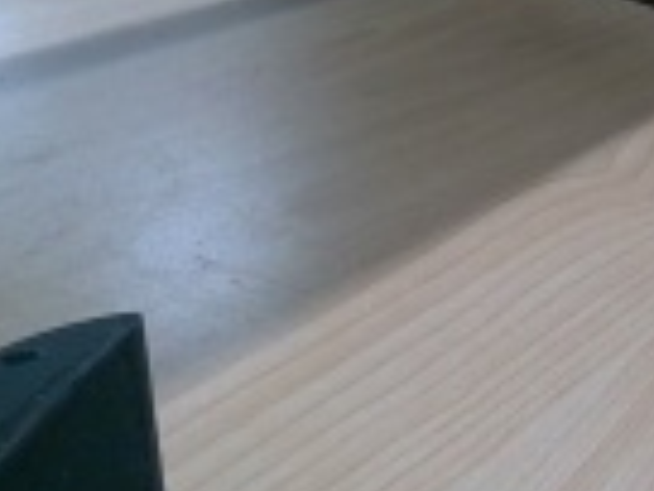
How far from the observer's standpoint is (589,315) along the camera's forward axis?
353 millimetres

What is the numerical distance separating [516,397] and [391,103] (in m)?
0.216

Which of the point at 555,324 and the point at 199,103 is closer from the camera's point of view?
the point at 555,324

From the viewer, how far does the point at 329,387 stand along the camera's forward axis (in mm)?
323

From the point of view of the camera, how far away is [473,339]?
0.342m

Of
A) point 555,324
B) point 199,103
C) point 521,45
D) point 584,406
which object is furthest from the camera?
point 521,45

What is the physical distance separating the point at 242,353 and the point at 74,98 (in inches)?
8.15

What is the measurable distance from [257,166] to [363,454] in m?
0.177

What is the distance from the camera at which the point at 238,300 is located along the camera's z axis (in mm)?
363

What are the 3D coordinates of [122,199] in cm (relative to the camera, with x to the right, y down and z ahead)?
(-7.5, -1.7, 42.1)

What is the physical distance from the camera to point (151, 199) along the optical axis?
421 millimetres

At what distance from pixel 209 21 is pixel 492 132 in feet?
0.616

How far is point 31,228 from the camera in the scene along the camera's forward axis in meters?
0.402

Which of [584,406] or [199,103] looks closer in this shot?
[584,406]

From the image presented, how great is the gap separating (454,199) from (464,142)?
54mm

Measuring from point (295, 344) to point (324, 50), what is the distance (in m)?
0.250

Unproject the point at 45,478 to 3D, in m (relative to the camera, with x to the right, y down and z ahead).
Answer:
(-0.019, 0.016, 0.077)

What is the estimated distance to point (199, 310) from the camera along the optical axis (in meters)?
0.358

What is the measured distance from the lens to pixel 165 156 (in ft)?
1.484

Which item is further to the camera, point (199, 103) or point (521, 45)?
point (521, 45)

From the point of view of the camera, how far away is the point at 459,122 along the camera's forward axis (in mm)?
482

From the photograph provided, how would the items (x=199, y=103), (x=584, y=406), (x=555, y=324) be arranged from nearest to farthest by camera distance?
(x=584, y=406) → (x=555, y=324) → (x=199, y=103)

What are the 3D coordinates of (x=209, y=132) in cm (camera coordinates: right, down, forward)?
(-4.8, -4.8, 47.3)
